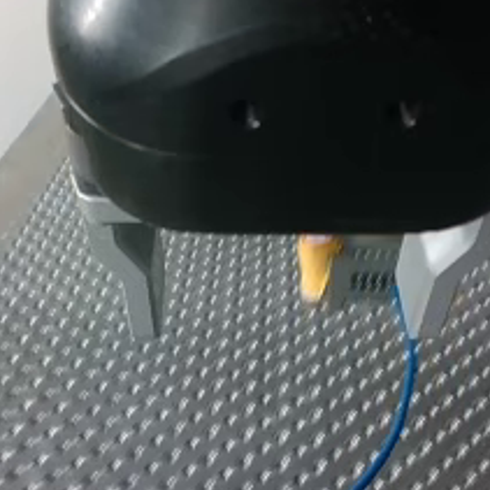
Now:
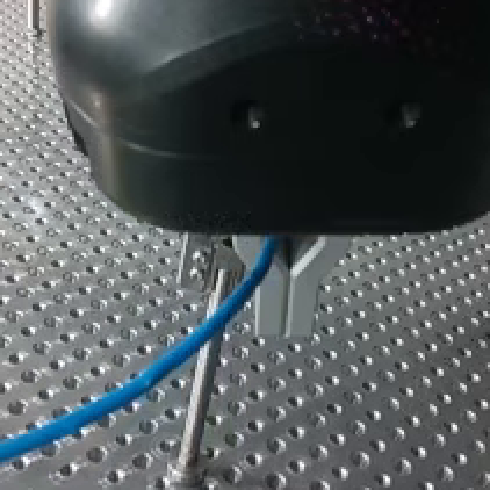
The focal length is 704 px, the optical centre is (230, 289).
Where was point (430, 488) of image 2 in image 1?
out of view
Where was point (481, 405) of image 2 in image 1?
out of view
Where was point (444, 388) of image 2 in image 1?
out of view
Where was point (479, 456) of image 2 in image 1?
out of view
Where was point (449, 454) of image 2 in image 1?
out of view
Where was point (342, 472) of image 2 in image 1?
out of view
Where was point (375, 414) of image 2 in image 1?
out of view
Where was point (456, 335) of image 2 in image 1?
out of view
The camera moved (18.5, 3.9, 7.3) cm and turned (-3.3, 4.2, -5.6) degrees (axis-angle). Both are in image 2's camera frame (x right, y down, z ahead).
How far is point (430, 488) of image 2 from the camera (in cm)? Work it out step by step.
In image 1: out of view, so can't triangulate
Depth by eye ≈ 32.6 cm
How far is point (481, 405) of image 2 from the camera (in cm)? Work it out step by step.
In image 1: out of view, so can't triangulate
Depth by eye ≈ 37.7 cm
